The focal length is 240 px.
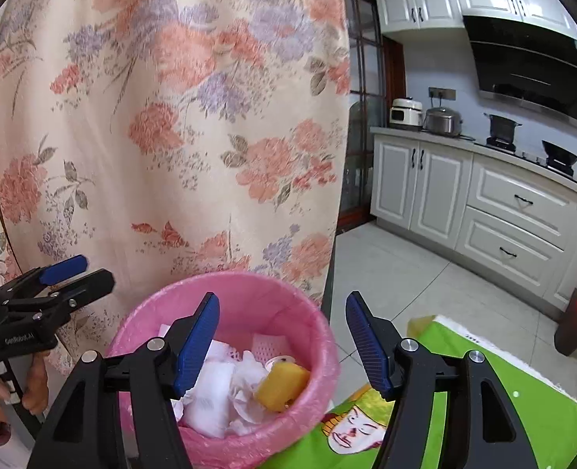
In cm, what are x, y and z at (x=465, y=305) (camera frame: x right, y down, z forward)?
(99.5, 38.9, 104.7)

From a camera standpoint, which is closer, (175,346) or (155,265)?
(175,346)

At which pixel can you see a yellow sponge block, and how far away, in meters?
[281,384], 0.197 meters

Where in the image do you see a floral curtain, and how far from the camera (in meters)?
(171, 127), 0.258 meters

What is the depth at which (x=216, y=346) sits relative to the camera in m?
0.279

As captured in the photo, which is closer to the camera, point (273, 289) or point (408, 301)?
point (273, 289)

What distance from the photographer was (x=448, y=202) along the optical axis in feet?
4.187

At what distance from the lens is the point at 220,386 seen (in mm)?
224

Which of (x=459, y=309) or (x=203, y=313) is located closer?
(x=203, y=313)

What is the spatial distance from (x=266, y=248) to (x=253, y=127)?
21.8cm

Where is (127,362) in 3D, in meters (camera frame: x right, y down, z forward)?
(-0.058, 0.046, 0.064)

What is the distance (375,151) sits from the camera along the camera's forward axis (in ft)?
5.385

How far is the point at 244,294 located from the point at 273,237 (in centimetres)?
15.4

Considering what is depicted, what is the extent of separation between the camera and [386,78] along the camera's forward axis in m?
1.648

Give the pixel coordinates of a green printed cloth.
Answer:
[548, 418]

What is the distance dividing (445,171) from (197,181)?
1459 mm

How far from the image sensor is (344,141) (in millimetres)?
453

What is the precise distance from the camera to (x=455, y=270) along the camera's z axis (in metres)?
1.315

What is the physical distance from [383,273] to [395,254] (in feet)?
0.803

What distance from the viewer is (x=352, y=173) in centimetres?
191.7

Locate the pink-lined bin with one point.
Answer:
(316,386)
